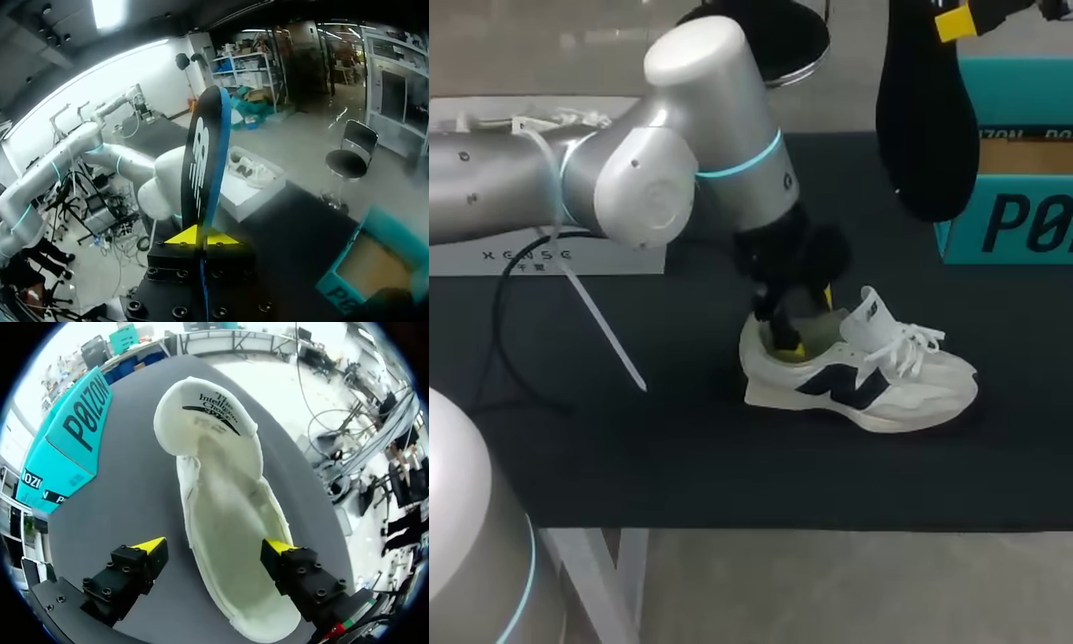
The surface at column 247, row 73 and the surface at column 325, row 139 differ in depth, and the closer of them is the surface at column 325, row 139.
The camera sees the surface at column 276, row 71 at a depth of 2.95 meters.
The real-world distance between the surface at column 276, row 71 and the surface at column 75, row 119 is approximately 5.00 meters.
The picture puts the surface at column 144, row 75 at a depth of 3.90 meters.
From where the picture was taken, the surface at column 171, row 23 is about 3.50 meters away.
